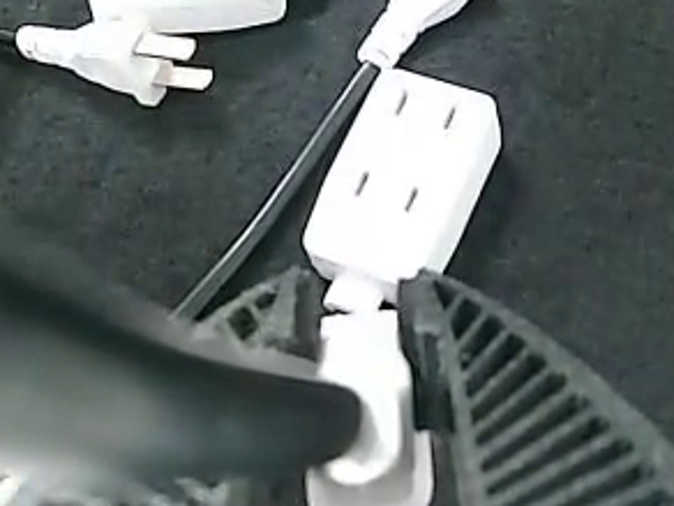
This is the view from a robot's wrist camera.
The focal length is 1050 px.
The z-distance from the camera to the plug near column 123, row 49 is 10.1 in.
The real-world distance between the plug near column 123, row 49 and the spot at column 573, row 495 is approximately 7.5 in.
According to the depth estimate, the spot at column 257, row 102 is 10.4 in from the camera.
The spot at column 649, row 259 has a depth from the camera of 9.0 in.
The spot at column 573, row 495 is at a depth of 3.8 in.
